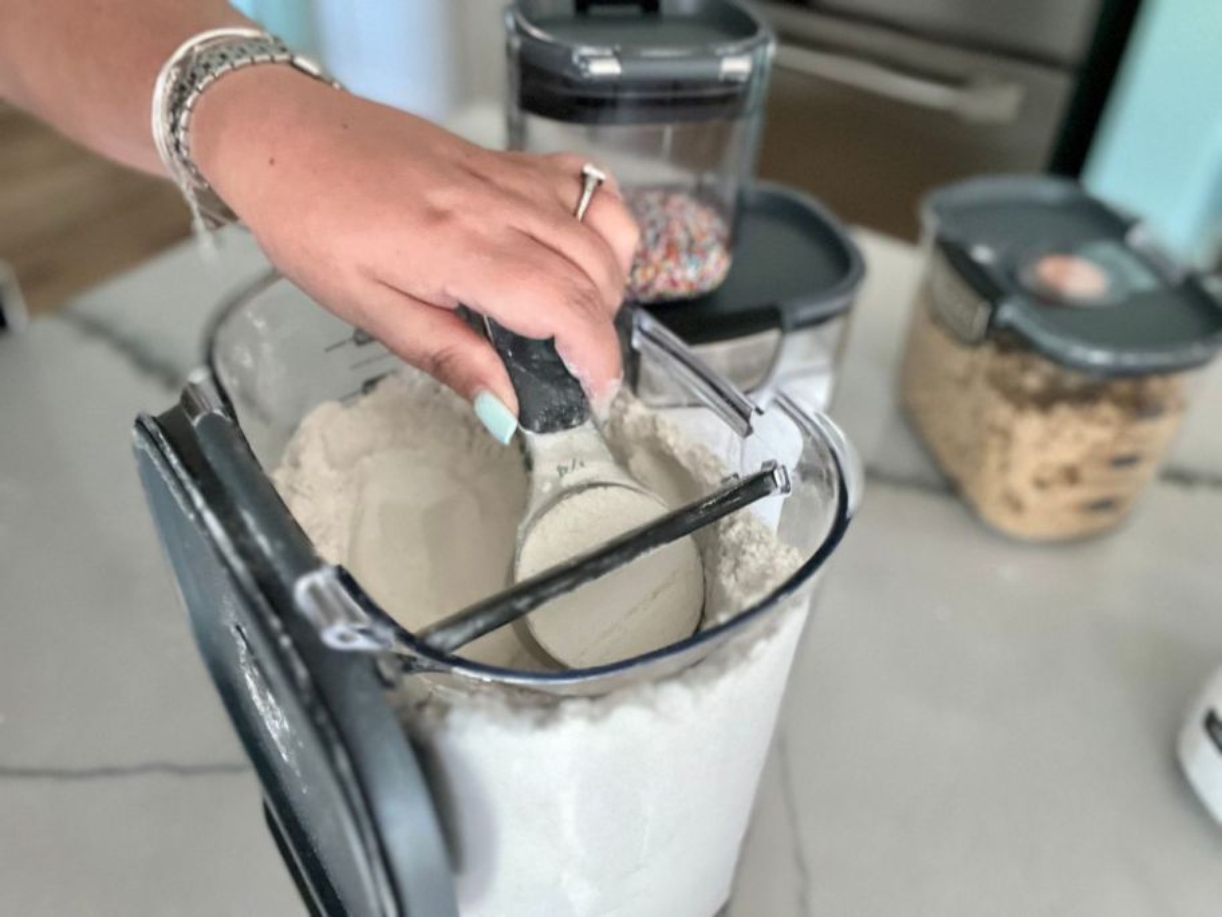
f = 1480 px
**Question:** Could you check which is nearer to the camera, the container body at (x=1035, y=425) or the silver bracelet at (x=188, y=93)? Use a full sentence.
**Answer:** Of the container body at (x=1035, y=425) and the silver bracelet at (x=188, y=93), the shallower in depth is the silver bracelet.

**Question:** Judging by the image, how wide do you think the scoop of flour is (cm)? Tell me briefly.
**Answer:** Edge to edge, the scoop of flour spans 5.5 centimetres.

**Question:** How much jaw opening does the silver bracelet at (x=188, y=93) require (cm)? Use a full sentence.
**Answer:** A grasp on the silver bracelet at (x=188, y=93) requires a jaw opening of about 6.7 centimetres.

